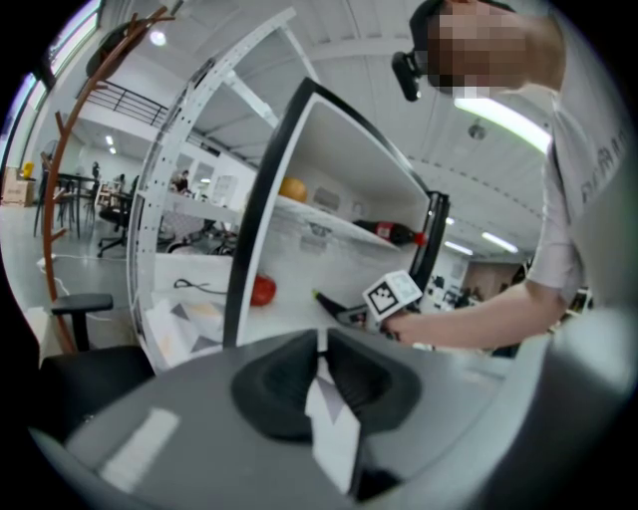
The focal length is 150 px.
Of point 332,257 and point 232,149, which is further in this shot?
point 232,149

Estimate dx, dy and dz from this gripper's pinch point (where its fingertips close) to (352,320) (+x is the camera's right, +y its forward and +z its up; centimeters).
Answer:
(6.6, 22.0, -10.0)

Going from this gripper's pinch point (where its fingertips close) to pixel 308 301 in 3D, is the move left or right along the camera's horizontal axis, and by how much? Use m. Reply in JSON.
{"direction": "left", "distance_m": 0.048}

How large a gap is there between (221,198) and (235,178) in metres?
0.692

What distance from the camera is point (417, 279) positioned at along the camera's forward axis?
357mm

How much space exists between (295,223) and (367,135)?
27.2cm

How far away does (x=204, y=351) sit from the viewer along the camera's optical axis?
20.7cm

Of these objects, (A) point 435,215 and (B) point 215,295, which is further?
(B) point 215,295

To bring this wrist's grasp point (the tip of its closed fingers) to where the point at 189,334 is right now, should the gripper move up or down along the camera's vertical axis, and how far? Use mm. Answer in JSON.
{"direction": "down", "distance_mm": 107}

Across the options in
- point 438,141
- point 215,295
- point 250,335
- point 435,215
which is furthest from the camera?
point 438,141

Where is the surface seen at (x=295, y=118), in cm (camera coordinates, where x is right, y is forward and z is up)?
(-3.2, 15.2, 17.6)

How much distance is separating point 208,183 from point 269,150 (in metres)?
5.206

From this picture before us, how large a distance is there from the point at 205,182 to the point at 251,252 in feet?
17.121

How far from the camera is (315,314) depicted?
0.419 metres

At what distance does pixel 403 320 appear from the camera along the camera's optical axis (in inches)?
10.10

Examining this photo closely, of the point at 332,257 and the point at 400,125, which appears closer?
the point at 332,257

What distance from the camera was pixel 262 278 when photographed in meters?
0.348

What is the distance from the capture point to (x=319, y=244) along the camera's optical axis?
1.506 feet

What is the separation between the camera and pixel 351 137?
0.224 meters

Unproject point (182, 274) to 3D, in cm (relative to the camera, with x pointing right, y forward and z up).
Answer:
(-55.6, 47.9, -7.9)

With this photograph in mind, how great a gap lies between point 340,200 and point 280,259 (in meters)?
0.256

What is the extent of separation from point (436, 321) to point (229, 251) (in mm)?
1449

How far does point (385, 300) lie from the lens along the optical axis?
26.3 centimetres

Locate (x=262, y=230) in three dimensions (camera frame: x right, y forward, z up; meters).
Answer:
(-0.070, 0.174, 0.030)

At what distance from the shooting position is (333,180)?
1.379 ft

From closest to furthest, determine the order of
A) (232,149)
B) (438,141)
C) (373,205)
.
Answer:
(373,205) < (232,149) < (438,141)

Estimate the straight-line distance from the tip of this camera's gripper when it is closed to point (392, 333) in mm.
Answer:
243
